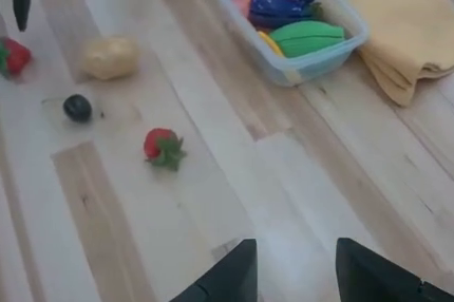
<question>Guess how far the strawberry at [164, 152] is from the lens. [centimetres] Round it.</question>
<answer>The strawberry at [164, 152] appears at a camera distance of 30 centimetres.</answer>
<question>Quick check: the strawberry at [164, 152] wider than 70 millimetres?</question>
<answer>Nope</answer>
